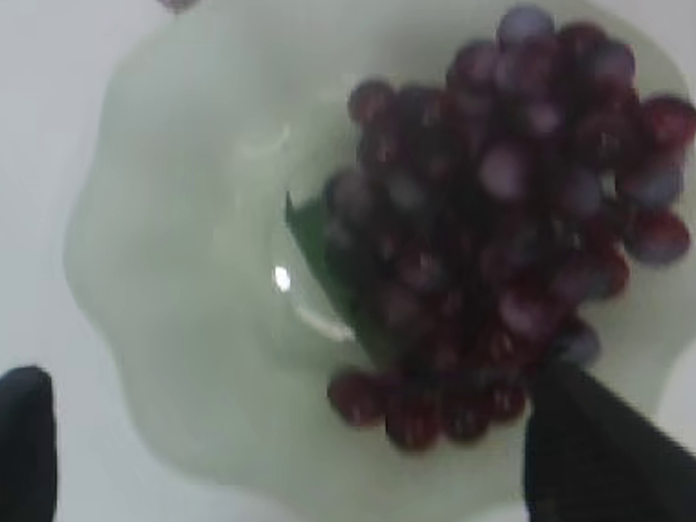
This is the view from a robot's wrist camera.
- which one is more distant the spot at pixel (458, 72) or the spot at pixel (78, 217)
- The spot at pixel (78, 217)
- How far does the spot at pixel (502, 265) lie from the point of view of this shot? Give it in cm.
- 28.4 centimetres
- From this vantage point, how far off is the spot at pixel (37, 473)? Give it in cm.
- 11.1 centimetres
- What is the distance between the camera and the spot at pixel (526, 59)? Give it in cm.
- 27.7 centimetres
